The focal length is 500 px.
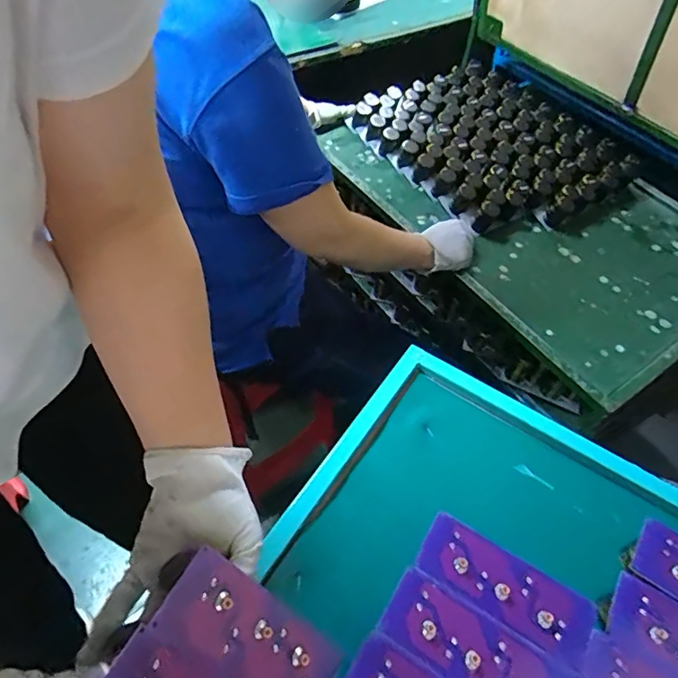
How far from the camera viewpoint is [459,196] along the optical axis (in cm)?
95.5

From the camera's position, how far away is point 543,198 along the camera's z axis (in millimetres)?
999

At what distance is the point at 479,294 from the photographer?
33.08 inches

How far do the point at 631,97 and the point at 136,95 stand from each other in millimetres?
1091

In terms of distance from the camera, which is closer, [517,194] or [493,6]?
[517,194]

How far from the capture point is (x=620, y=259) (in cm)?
97.0

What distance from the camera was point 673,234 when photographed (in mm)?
1006

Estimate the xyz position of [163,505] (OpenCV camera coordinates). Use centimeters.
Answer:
(-12.4, 11.7, 36.1)

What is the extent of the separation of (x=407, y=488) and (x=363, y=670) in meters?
0.186

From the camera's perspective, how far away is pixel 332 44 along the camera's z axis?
1123 millimetres

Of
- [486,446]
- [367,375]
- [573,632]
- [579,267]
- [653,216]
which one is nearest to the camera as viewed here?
[573,632]

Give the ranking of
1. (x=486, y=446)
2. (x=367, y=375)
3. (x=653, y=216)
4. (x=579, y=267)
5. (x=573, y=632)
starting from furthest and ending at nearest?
(x=653, y=216)
(x=579, y=267)
(x=367, y=375)
(x=486, y=446)
(x=573, y=632)

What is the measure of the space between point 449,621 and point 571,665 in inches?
3.64

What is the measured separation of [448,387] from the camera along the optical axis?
56.9cm

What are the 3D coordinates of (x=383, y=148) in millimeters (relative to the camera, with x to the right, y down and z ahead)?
(97, -408, 1069)

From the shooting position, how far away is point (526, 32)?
1089 mm

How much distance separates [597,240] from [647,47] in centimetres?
37.1

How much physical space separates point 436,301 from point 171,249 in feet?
2.316

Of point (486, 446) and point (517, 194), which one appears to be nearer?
point (486, 446)

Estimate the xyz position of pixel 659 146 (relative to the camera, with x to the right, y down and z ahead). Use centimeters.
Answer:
(69.4, -41.7, 107.2)

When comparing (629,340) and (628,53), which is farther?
(628,53)

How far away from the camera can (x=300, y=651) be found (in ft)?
1.155

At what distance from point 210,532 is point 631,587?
33.8 centimetres
